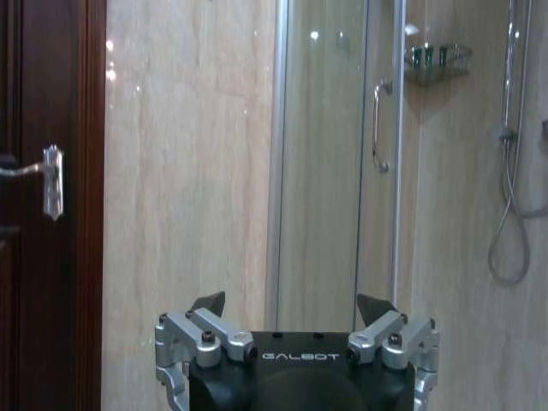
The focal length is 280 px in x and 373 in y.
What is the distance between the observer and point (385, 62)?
632 mm

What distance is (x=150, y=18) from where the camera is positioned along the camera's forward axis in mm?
778

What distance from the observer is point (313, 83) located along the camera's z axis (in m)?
0.86

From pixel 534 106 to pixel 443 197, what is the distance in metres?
0.40

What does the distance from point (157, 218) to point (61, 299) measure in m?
0.31

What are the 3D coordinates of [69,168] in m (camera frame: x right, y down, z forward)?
(-0.574, -0.081, 0.770)

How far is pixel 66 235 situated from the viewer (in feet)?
2.54

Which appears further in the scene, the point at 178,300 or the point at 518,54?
the point at 518,54

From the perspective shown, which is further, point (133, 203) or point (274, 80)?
point (274, 80)

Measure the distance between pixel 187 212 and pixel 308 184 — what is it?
374mm

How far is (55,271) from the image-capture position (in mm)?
767

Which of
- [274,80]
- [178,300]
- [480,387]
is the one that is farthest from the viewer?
[480,387]

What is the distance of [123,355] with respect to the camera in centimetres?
77.3

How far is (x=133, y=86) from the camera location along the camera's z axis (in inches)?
29.98

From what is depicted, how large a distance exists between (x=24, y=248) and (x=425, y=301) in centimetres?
153.9

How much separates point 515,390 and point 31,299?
1629 millimetres

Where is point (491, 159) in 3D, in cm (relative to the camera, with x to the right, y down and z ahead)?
(88.6, -14.7, 113.9)

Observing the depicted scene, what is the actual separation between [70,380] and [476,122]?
159.9 cm

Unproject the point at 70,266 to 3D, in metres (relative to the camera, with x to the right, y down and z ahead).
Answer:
(-0.571, 0.124, 0.769)

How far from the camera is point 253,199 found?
94.3 cm

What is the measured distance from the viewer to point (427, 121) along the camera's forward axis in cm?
138.2

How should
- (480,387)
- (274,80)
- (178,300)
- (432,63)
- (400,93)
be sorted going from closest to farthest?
(400,93) → (178,300) → (274,80) → (480,387) → (432,63)
